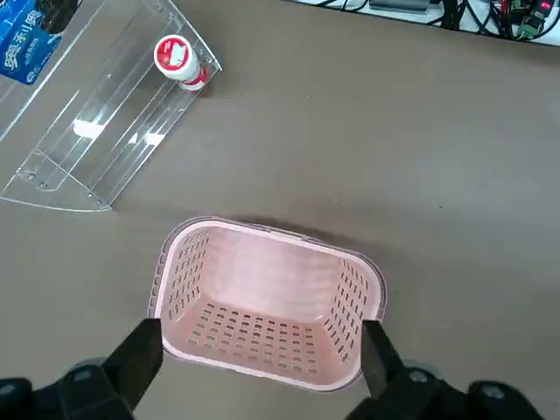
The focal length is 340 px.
### You're looking through the wrist camera. How would you move to aim straight at the blue biscuit pack? No need to be exact. Reply in plain English.
I'd say 244 mm to the left and 216 mm up.

